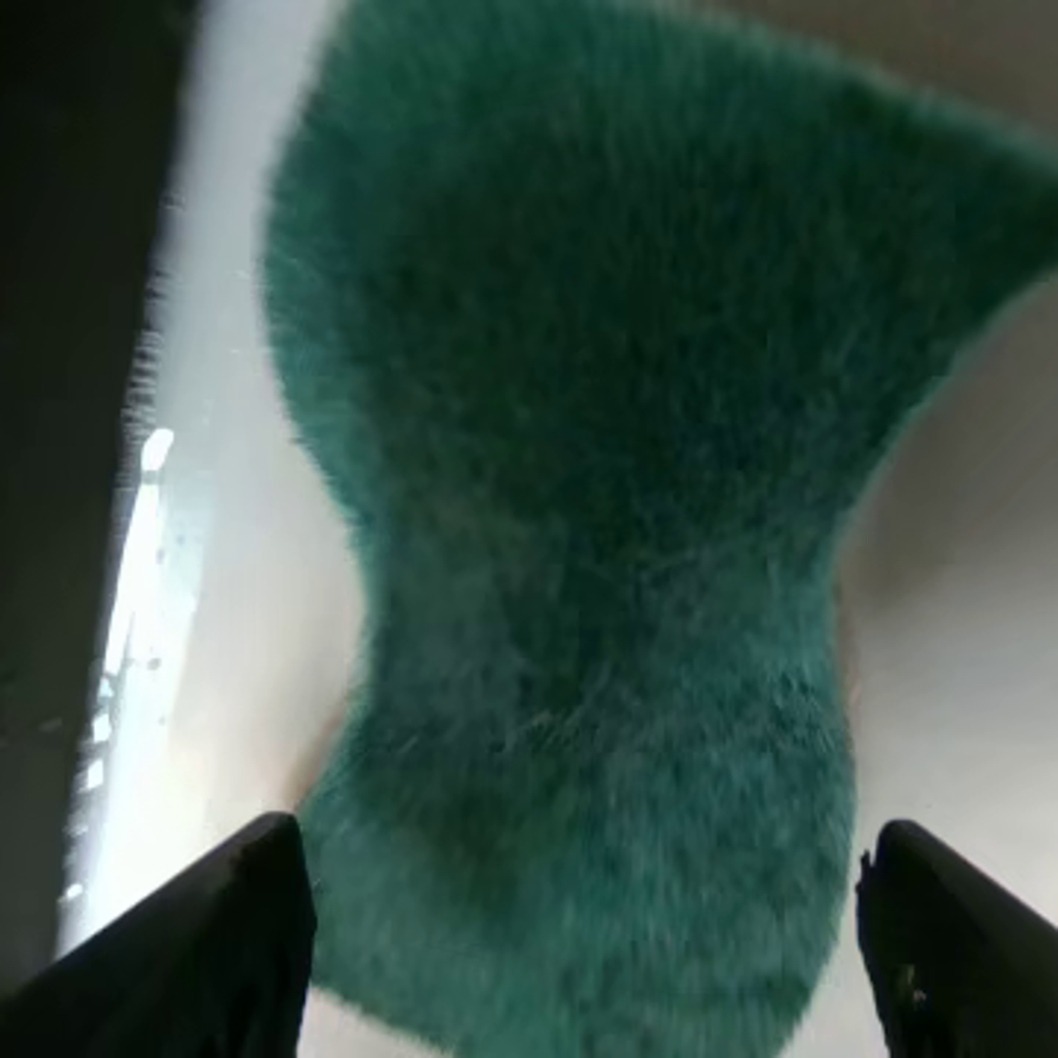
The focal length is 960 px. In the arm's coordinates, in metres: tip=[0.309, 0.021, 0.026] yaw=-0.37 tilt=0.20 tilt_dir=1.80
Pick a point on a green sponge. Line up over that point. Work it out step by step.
Green sponge: pixel (653, 245)
Spot straight below the gripper: (581, 839)
Gap right in the picture ≈ 0.006 m
Gap up in the picture ≈ 0.060 m
Picture right, in the arm's axes = (cos(yaw), sin(yaw)) = (cos(-0.37), sin(-0.37)) = (0.932, -0.362)
Picture up, in the arm's axes = (-sin(yaw), cos(yaw)) = (0.362, 0.932)
Move = gap right × picture right + gap up × picture up = 0.006 × (0.932, -0.362) + 0.060 × (0.362, 0.932) = (0.027, 0.054) m
New position = tip + move = (0.309, 0.021) + (0.027, 0.054) = (0.336, 0.075) m
Length of the move = √(0.027² + 0.054²) = 0.060 m
Already lined up (within 0.02 m)? 0.060 ≥ 0.02, so no
